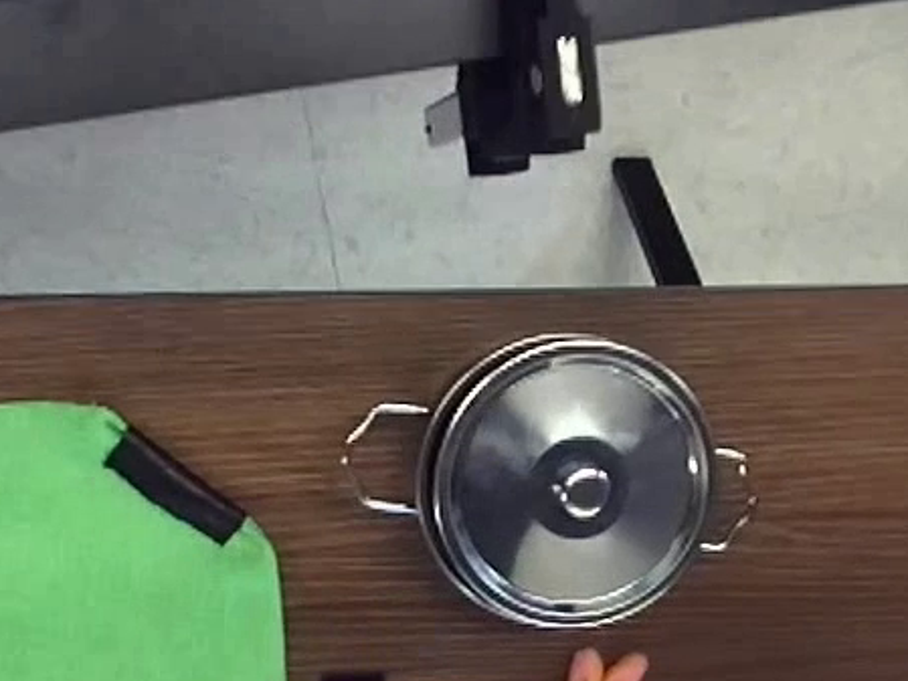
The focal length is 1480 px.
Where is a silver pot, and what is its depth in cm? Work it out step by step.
Position in the image: (571, 463)
Edges: (441, 569), (676, 374)
Apparent size = √((676 - 441)² + (569 - 374)²) = 305 px
Real size ≈ 10.3 cm
Distance = focal length · real size / apparent size = 1480 · 10.3 / 305 = 50.0 cm
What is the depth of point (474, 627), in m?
0.531
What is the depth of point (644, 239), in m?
1.082
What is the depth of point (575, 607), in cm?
51.0
